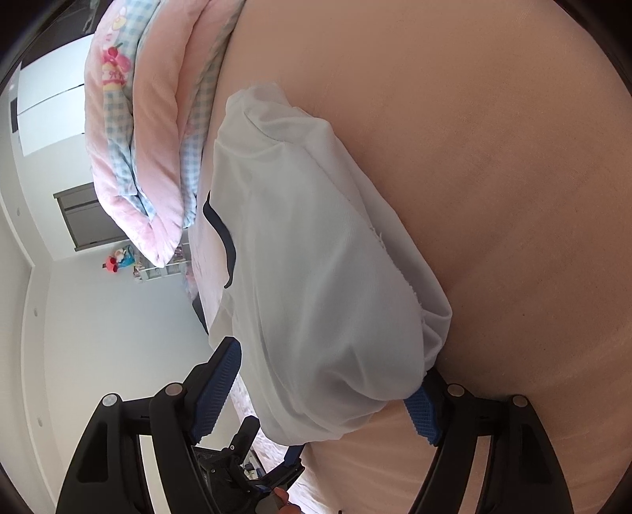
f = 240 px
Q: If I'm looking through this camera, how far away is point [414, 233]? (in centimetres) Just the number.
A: 8.7
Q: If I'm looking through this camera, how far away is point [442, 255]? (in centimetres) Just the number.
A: 7.8
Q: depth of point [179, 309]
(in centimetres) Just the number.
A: 212.4
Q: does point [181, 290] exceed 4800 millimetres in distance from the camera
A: no
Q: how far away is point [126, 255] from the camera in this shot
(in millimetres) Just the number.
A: 2142
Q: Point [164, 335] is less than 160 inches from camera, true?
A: yes
